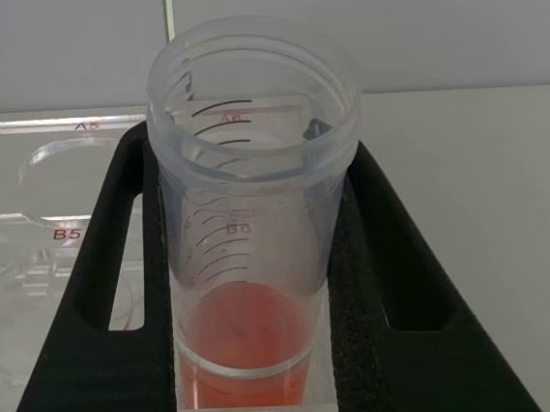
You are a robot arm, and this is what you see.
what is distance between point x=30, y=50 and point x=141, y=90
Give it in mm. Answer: Just about 53 mm.
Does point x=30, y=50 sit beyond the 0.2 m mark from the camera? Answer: Yes
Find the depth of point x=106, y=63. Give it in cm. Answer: Looks like 26.9 cm.
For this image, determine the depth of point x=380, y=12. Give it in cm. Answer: Close to 27.6 cm.
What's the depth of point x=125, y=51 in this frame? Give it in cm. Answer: Maybe 26.6 cm.
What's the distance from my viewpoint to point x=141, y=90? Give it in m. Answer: Roughly 0.282 m.
